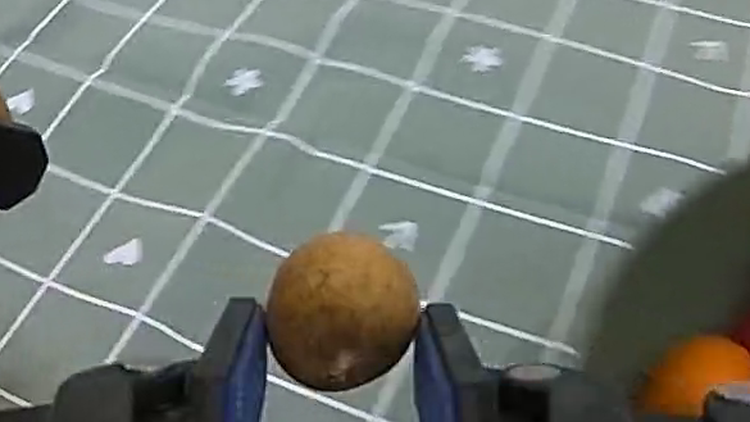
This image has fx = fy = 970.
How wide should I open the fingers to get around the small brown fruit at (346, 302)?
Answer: About 0.024 m
